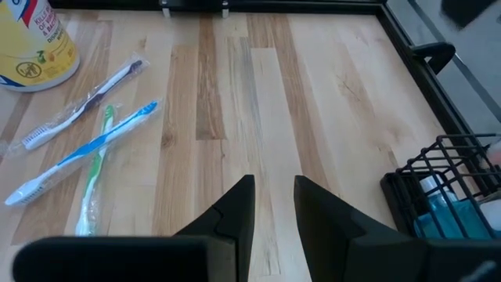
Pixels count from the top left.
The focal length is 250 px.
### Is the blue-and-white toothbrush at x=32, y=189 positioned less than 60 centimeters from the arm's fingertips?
Yes.

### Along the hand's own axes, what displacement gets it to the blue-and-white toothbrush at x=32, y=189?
Left 23.5 centimeters, down 8.1 centimeters, forward 12.9 centimeters.

